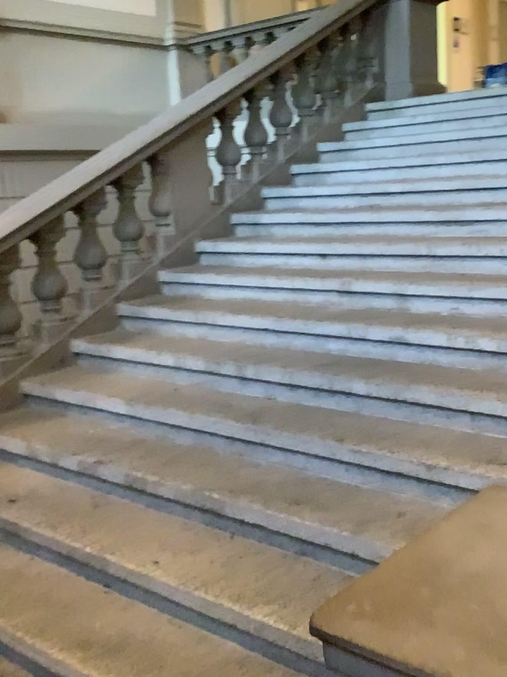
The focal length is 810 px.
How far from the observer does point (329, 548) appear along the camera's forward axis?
2629mm

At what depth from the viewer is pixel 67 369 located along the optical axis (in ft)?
14.4

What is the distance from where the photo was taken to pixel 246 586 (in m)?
2.62

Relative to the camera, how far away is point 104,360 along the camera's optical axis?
14.2 ft

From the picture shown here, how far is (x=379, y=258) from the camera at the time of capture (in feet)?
14.1

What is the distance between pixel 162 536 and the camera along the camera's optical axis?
300cm

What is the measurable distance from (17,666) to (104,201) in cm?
274

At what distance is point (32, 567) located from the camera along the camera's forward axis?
125 inches

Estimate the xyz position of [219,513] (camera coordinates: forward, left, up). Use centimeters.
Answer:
(302, 12, -64)

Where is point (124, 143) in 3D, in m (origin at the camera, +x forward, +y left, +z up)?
(4.87, 0.78, 1.17)

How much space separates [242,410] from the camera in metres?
3.51

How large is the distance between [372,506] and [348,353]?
96 centimetres

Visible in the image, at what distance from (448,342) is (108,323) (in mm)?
2144

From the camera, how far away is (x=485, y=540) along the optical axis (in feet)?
4.27

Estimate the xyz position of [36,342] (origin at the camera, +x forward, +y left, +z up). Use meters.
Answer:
(4.46, 1.17, -0.02)

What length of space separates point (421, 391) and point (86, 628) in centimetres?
147
